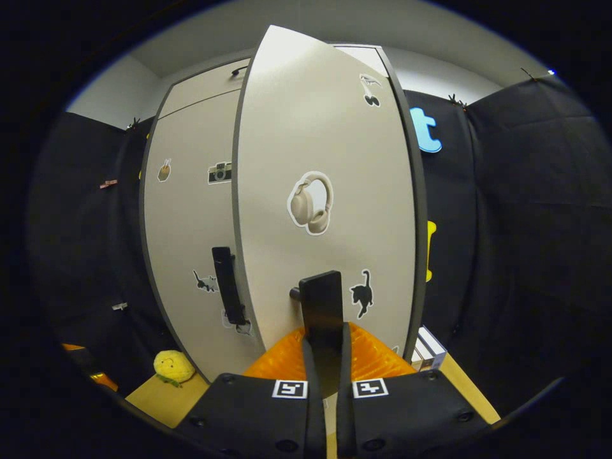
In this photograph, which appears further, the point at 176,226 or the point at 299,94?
the point at 176,226

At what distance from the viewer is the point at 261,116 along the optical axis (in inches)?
4.88

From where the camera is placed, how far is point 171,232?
11.82 inches

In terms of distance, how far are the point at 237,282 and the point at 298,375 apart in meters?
0.21

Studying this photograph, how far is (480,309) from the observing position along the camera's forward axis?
1.905 feet

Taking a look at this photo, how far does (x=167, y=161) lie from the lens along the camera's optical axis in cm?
29.7

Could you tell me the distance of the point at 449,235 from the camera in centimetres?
64.7

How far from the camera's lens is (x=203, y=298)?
0.998 ft

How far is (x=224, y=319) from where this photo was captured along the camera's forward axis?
0.30 metres

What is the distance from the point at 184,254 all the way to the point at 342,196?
28.4 centimetres

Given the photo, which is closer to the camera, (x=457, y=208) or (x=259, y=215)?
(x=259, y=215)

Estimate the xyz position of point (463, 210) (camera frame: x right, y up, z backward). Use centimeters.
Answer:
(61.6, 9.4, -63.0)

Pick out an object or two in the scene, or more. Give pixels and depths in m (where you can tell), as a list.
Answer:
- yellow plush toy [173,368]
- handle [320,299]: 0.122 m

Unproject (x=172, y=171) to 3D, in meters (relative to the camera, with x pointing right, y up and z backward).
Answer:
(-0.245, 0.119, -0.298)

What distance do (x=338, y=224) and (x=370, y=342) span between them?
99 mm

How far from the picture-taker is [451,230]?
64.4cm

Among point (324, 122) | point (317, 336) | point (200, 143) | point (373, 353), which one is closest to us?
point (373, 353)

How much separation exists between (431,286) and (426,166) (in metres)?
0.54
